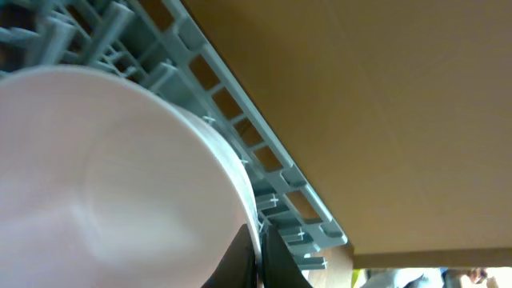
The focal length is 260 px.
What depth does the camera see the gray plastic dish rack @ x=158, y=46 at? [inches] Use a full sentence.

The estimated depth of the gray plastic dish rack @ x=158, y=46 from the camera is 10.5 inches.

